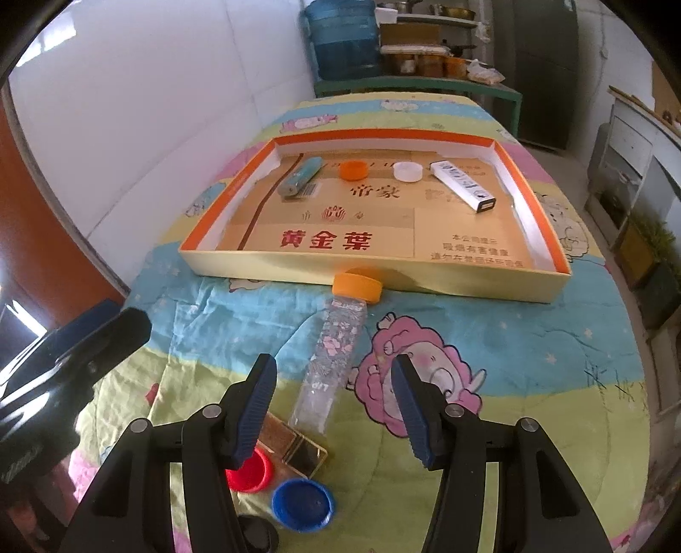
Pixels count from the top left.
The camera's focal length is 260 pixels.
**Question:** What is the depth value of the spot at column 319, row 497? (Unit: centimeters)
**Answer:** Roughly 10.3 cm from the viewpoint.

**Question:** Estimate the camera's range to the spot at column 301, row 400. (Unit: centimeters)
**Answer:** Looks like 12.6 cm.

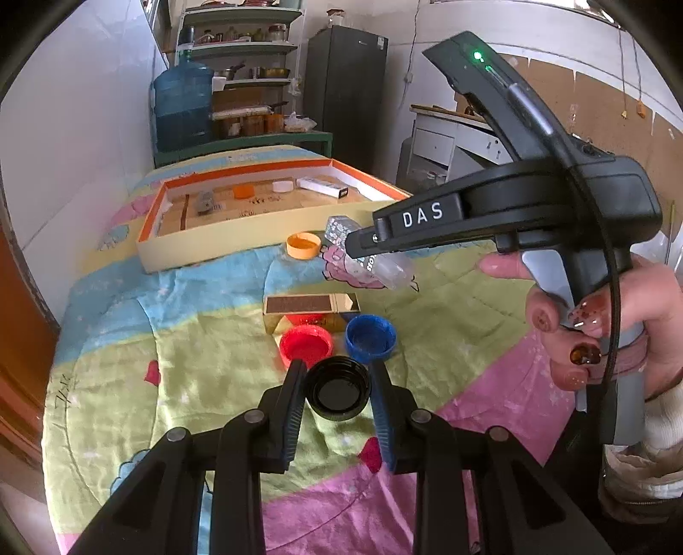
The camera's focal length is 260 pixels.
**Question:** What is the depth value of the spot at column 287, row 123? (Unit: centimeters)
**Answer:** Roughly 100.8 cm from the viewpoint.

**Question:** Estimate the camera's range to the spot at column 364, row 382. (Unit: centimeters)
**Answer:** Looks like 12.1 cm.

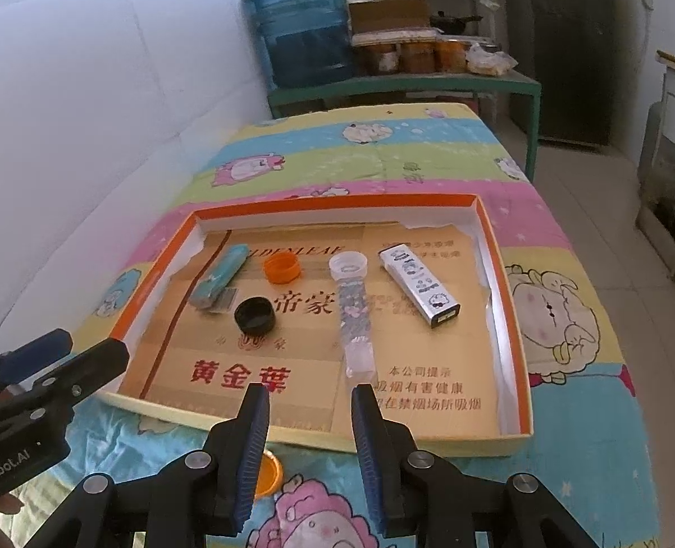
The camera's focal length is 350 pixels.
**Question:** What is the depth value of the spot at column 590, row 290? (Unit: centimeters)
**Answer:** Roughly 24.2 cm from the viewpoint.

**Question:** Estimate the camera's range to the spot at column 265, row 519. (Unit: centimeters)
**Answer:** Looks like 15.5 cm.

